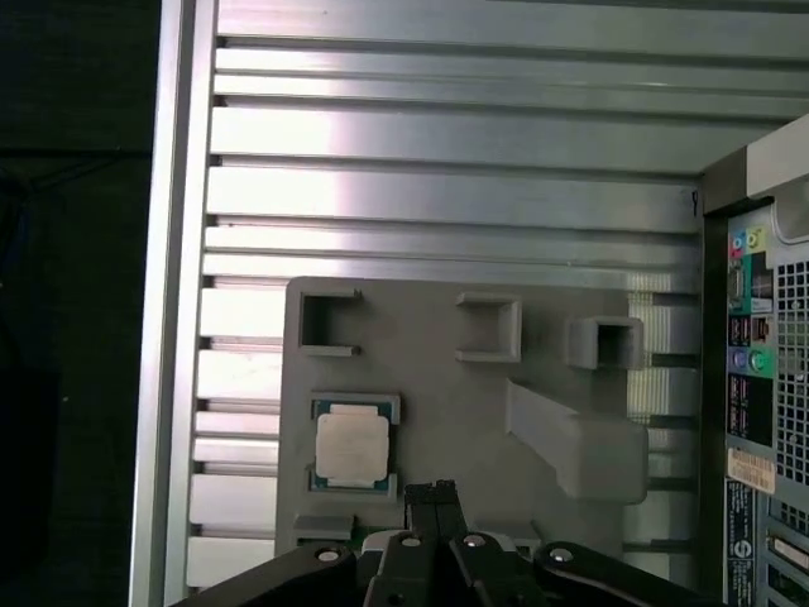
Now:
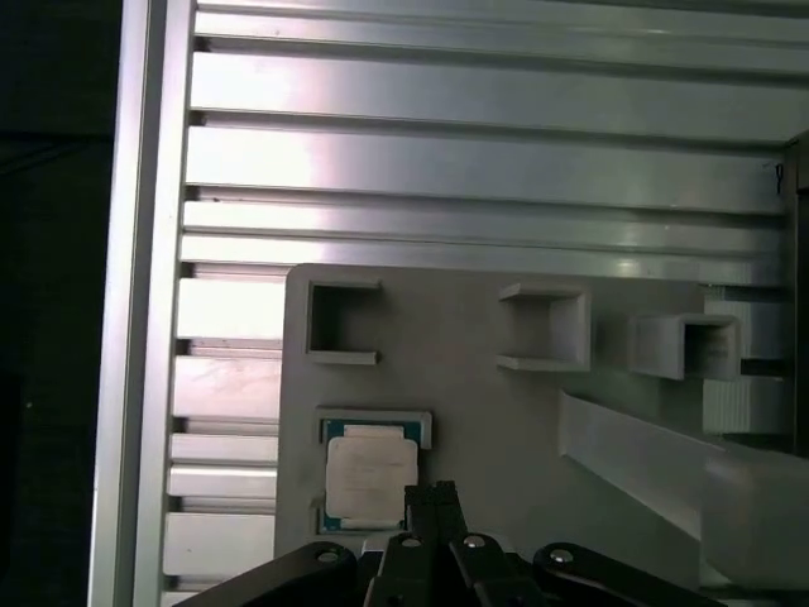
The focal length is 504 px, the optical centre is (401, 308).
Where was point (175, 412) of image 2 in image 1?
[199, 395]
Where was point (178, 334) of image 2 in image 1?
[201, 333]
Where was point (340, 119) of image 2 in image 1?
[331, 159]
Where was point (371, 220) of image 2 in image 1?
[354, 241]
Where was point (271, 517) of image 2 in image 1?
[274, 479]
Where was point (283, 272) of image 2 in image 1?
[284, 283]
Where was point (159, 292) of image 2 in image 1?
[186, 300]
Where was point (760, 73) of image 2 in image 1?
[679, 116]
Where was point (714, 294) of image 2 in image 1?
[642, 299]
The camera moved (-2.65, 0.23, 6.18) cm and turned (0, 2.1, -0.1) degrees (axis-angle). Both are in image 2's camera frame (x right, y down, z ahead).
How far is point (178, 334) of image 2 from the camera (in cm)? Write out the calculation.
In image 1: (201, 333)
Lens distortion: small
Without the rotation = (201, 333) rotated by (0, -2.1, 0.1) degrees = (179, 333)
Disparity in x = 179 - 178 = 1 px, too small to triangulate
Depth by eye: about 25.8 cm
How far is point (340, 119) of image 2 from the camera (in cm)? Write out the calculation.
In image 1: (331, 159)
Lens distortion: small
Without the rotation = (331, 159) rotated by (0, -2.1, 0.1) degrees = (312, 158)
Disparity in y = 158 - 119 = 39 px
Pixels from centre = 158 - 308 = -150 px
Depth = (focal length * move down - pixels from centre * move ahead) / disparity = (504 * 0.23 - (-150) * 6.18) / 39 = (115.92 - (-927)) / 39 = 1042.92 / 39 = 26.7 cm
